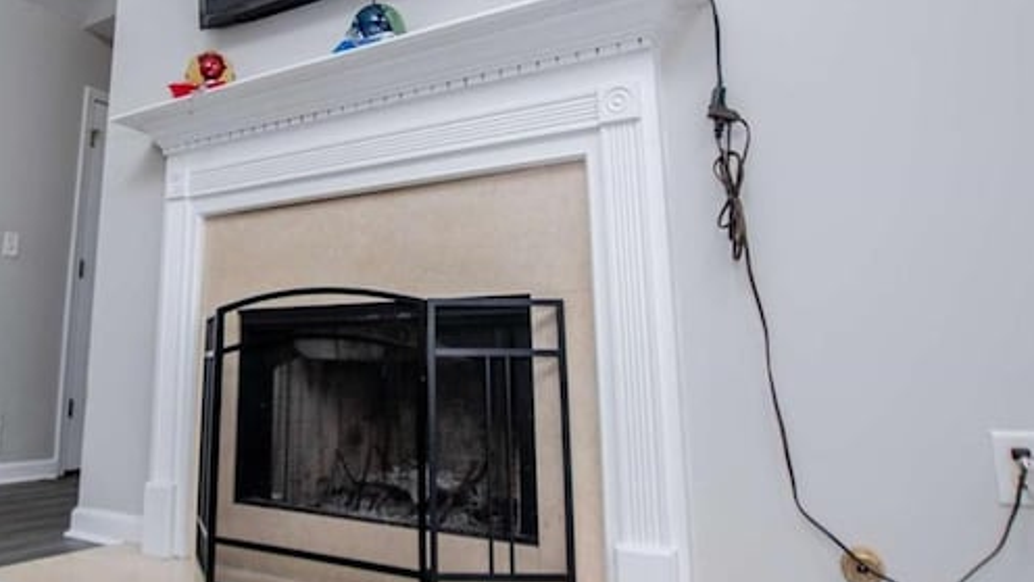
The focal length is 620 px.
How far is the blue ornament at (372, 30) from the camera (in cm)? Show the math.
Edges: (333, 48), (403, 28)
Actual size ~ 17.5 cm
Apparent size = sqrt((403 - 333)**2 + (48 - 28)**2) = 73 px
Depth = focal length * actual size / apparent size = 620 * 17.5 / 73 = 148.6 cm
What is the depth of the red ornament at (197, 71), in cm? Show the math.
Edges: (167, 87), (231, 65)
Actual size ~ 19.0 cm
Apparent size = sqrt((231 - 167)**2 + (87 - 65)**2) = 68 px
Depth = focal length * actual size / apparent size = 620 * 19.0 / 68 = 173.2 cm
